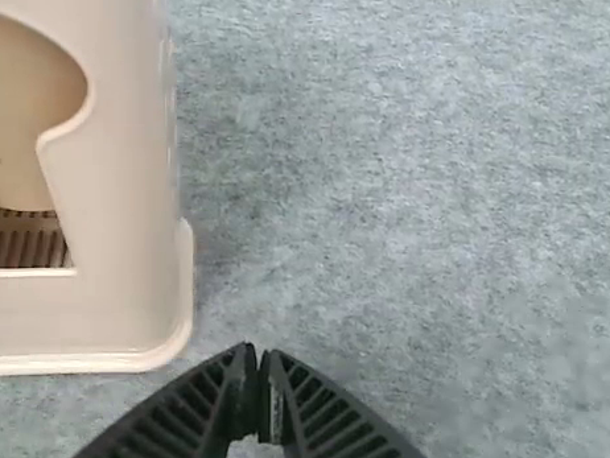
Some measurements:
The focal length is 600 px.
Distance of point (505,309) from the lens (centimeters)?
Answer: 20.5
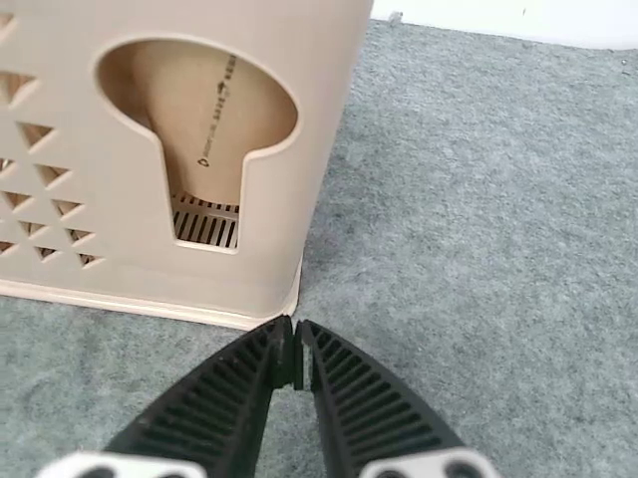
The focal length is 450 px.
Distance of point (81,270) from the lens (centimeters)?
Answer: 15.9
